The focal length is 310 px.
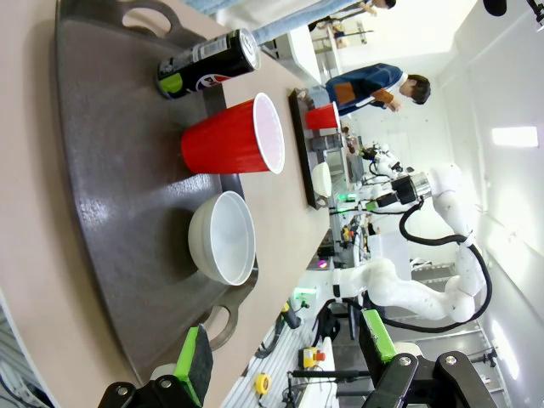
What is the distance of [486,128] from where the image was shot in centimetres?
295.7

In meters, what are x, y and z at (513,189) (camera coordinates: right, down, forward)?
(2.526, -0.204, 2.515)

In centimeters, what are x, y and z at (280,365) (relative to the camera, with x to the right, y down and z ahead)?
(3.1, 54.2, 97.1)

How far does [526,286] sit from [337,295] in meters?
2.586

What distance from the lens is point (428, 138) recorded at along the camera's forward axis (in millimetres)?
4546

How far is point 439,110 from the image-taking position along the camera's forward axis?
4389mm

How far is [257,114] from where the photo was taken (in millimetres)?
334

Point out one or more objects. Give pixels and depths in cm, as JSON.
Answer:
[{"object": "Pepsi-marked can", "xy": [208, 62], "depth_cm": 29.5}, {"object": "tray floor", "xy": [111, 170], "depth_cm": 25.5}]

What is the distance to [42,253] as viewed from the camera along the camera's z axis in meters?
0.179

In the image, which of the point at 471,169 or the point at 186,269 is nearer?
the point at 186,269

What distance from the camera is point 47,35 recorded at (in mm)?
181

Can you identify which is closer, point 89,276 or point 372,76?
point 89,276

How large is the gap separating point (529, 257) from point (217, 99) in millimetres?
3226

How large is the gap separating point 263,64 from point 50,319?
711 mm

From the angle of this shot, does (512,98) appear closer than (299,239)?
No

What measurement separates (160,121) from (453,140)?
16.335 feet

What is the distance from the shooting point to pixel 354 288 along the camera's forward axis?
1101 millimetres

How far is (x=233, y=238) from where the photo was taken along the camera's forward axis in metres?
0.408
